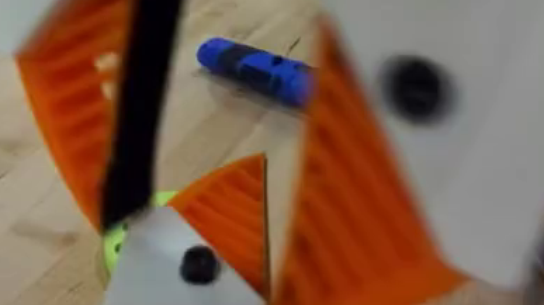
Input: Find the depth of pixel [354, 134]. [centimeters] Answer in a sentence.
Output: In camera coordinates, pixel [354, 134] has a depth of 7.6 cm.
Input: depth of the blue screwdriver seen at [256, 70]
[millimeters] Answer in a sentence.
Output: The camera is separated from the blue screwdriver seen at [256, 70] by 538 mm.
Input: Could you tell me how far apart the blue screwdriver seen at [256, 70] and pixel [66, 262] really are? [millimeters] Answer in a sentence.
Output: The Euclidean distance from the blue screwdriver seen at [256, 70] to pixel [66, 262] measures 279 mm.
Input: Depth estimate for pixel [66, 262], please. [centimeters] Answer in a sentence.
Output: From where the picture was taken, pixel [66, 262] is about 34.5 cm away.
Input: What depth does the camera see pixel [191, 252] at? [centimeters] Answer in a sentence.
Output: The depth of pixel [191, 252] is 9.8 cm.
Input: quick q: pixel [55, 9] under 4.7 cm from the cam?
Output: No.
